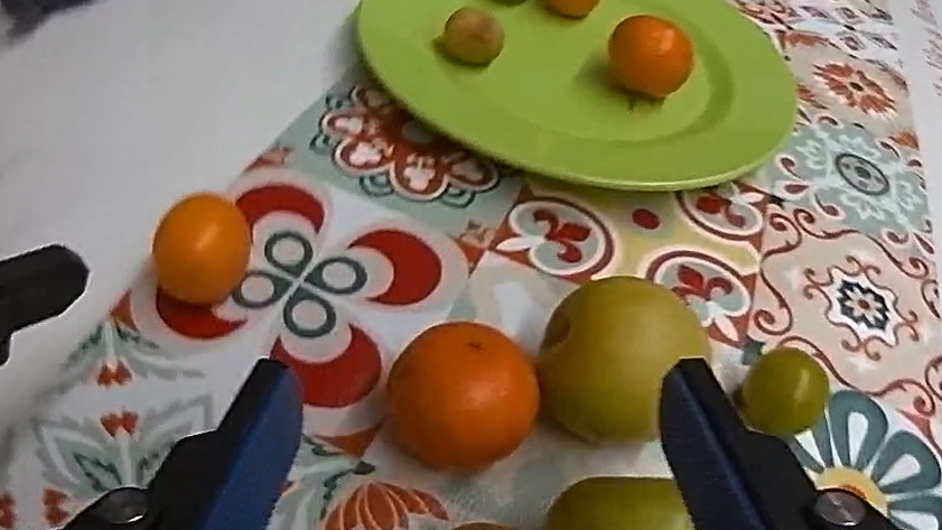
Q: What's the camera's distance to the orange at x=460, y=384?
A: Around 17.0 centimetres.
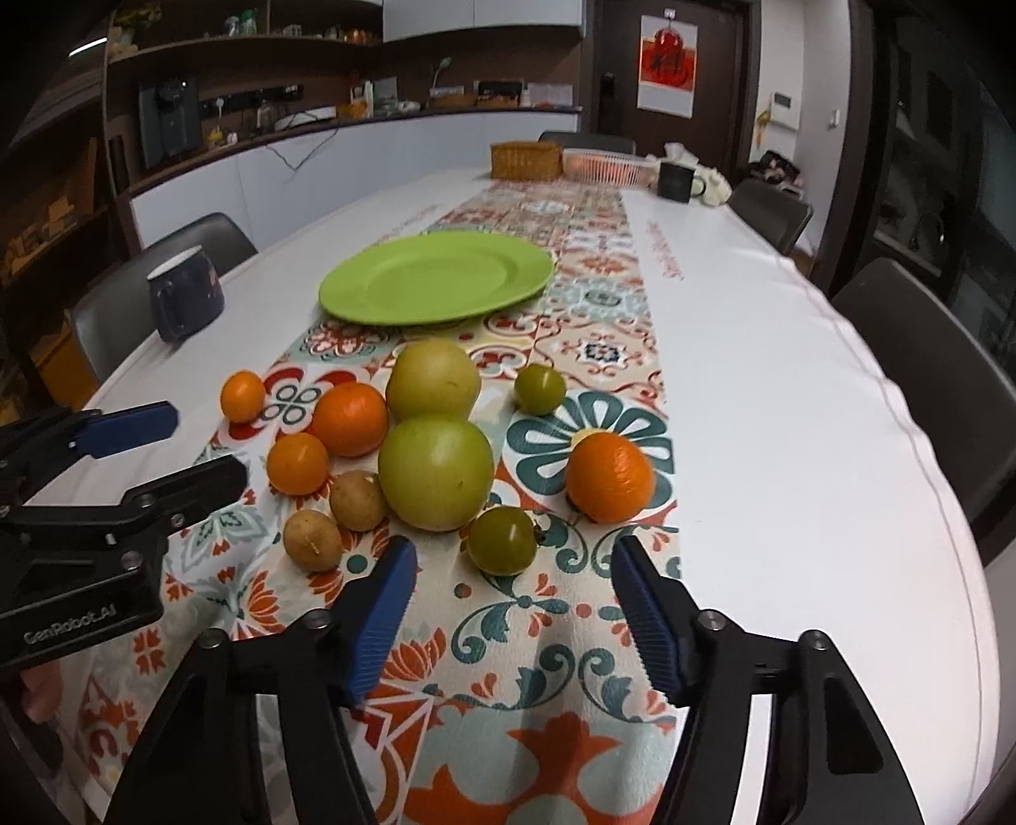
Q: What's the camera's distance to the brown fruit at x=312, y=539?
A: Around 14.1 centimetres.
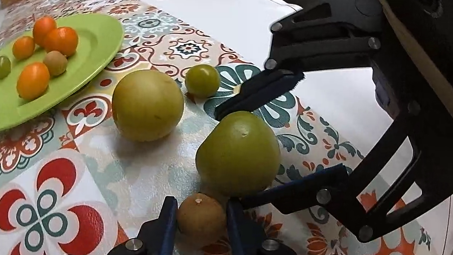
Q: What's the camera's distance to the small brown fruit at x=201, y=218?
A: Around 10.4 centimetres.
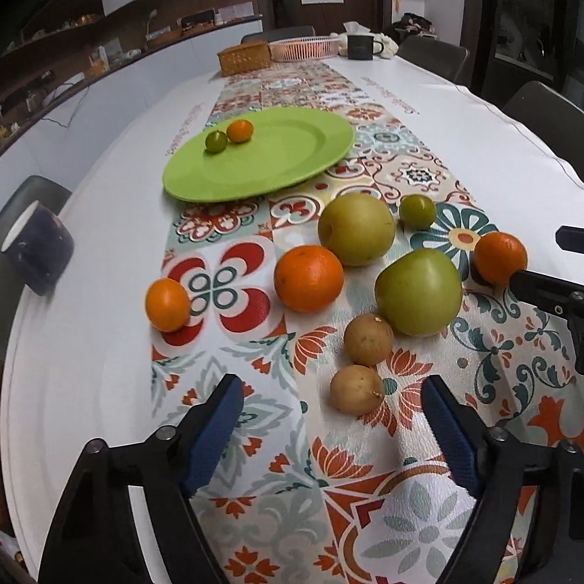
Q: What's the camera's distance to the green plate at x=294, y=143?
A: Around 27.7 centimetres.
